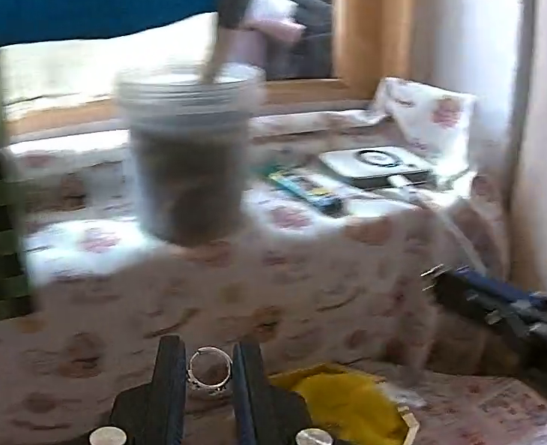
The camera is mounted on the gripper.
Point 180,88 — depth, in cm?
23.8 cm
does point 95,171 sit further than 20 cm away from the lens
Yes
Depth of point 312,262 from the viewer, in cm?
31.3 cm
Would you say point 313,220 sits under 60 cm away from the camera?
Yes
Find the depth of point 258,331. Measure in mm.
329 mm
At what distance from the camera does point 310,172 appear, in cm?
38.9 cm
